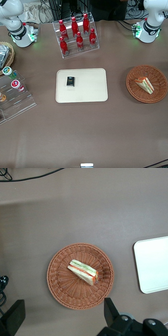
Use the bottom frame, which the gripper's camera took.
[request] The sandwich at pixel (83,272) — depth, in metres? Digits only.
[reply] 0.551
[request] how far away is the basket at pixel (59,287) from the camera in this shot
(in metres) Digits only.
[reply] 0.616
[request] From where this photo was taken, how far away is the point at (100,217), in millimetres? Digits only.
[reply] 665
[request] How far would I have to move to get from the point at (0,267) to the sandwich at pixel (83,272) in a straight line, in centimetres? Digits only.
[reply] 38.4
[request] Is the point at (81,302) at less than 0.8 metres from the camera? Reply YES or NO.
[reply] YES
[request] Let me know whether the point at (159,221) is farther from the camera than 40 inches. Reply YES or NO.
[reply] NO
